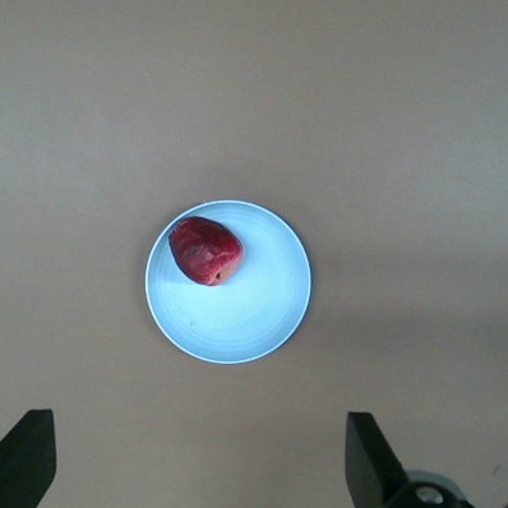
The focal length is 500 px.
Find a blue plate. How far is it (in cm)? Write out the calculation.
Location: (234, 322)
Endpoints: (146, 282), (310, 282)
Apparent size = 310 - 146 = 164 px
Physical size ≈ 19.9 cm
Depth = focal length * physical size / apparent size = 500 * 19.9 / 164 = 60.7 cm
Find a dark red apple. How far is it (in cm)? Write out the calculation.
Location: (206, 249)
Endpoints: (178, 223), (229, 275)
Apparent size = sqrt((229 - 178)^2 + (275 - 223)^2) = 73 px
Physical size ≈ 8.3 cm
Depth = focal length * physical size / apparent size = 500 * 8.3 / 73 = 56.8 cm
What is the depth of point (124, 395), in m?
0.638
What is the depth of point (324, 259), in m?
0.619
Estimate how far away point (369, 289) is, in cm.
62.4
